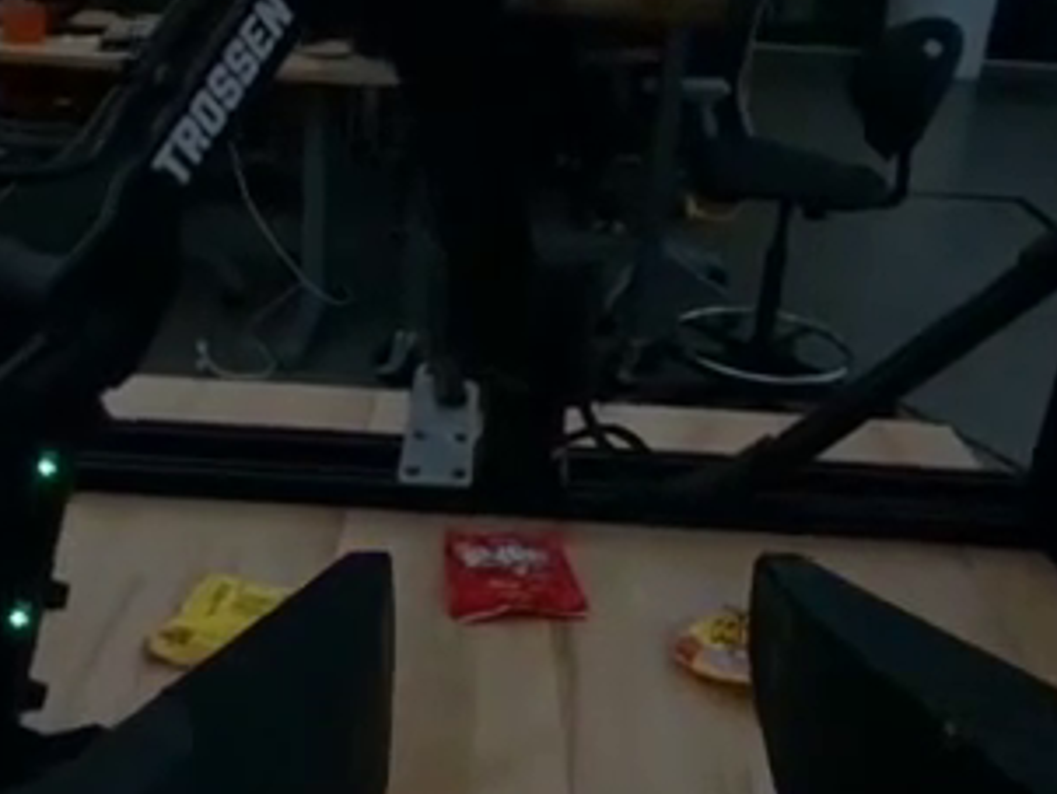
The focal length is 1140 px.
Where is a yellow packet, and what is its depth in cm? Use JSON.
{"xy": [211, 603], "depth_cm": 65.3}
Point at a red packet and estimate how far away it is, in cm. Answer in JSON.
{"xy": [509, 568], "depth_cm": 70.1}
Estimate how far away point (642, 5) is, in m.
2.65
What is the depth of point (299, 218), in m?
3.40
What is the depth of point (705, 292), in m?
3.35
